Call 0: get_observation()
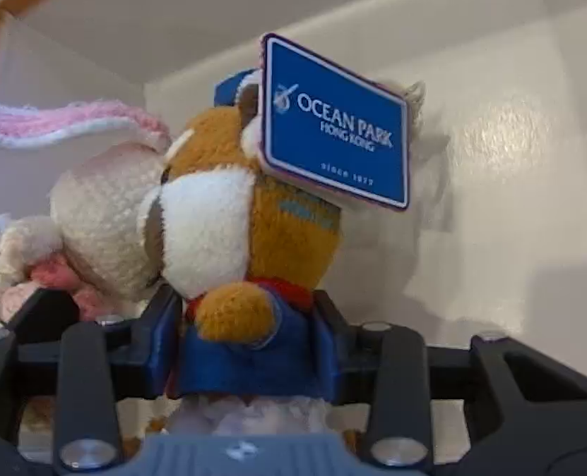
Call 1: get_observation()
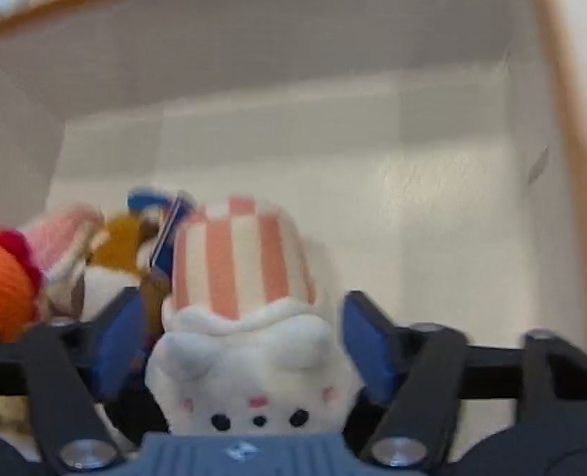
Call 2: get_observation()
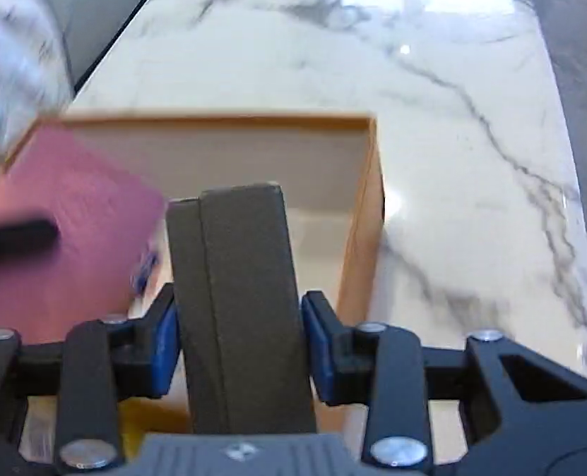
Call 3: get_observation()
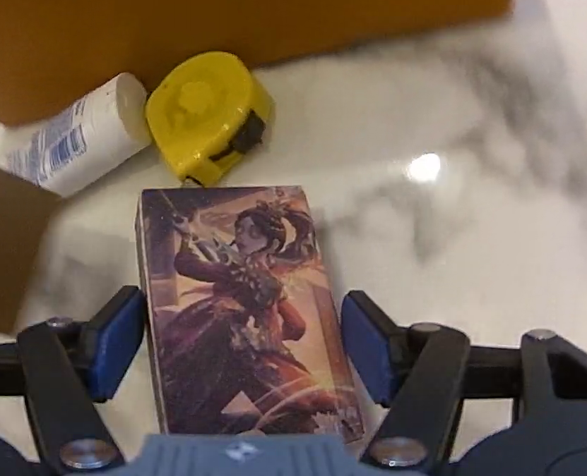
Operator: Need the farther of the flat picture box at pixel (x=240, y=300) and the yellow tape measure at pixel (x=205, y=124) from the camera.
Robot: The yellow tape measure
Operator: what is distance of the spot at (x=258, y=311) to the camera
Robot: 13.9 centimeters
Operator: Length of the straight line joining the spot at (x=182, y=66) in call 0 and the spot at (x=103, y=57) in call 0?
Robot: 4.6 centimeters
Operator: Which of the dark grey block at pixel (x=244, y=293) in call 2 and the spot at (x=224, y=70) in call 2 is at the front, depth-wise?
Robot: The dark grey block at pixel (x=244, y=293) in call 2
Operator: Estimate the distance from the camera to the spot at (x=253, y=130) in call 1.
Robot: 30.2 centimeters
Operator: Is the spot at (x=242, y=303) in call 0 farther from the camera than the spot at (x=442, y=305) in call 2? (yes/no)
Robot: No
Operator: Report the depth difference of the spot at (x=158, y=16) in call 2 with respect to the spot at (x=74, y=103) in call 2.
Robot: 9.7 centimeters
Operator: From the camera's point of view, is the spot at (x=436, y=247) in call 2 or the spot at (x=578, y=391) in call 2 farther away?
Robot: The spot at (x=436, y=247) in call 2
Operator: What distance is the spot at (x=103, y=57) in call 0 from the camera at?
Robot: 27.0 centimeters
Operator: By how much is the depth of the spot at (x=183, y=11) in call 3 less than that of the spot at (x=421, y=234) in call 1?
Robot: 5.7 centimeters
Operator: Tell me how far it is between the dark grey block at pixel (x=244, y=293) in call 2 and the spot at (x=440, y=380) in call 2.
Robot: 4.7 centimeters
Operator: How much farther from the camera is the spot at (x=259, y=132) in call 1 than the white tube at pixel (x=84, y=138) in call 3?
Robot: 7.8 centimeters
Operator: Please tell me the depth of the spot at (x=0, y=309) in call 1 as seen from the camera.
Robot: 12.6 centimeters
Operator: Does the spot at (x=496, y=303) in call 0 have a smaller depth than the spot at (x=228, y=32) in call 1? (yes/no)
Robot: Yes
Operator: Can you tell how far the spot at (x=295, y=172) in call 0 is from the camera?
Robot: 12.0 centimeters
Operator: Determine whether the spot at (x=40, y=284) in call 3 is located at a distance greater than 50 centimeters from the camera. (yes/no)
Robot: No
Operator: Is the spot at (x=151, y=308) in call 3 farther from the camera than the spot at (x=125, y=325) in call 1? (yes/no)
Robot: Yes
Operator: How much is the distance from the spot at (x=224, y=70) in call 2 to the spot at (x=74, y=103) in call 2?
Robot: 20.9 centimeters
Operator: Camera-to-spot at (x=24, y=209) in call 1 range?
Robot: 30.5 centimeters
